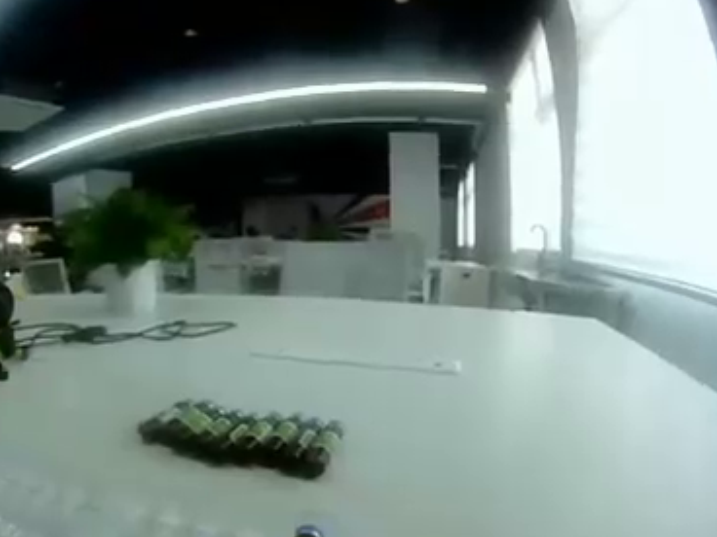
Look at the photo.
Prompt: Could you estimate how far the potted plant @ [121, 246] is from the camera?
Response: About 83.9 centimeters.

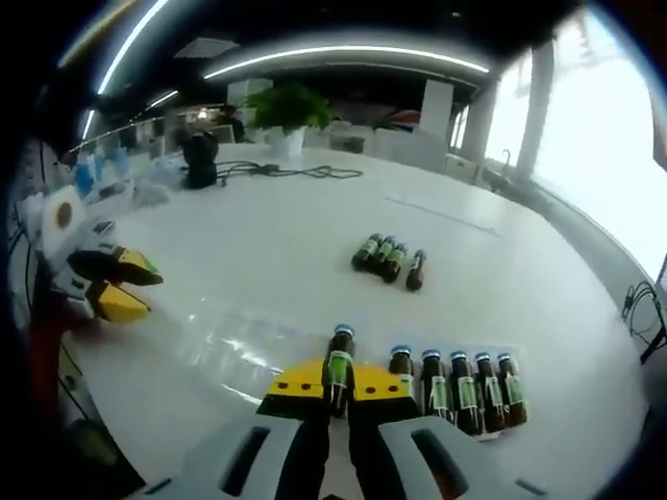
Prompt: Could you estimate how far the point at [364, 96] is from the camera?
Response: About 385.6 centimeters.

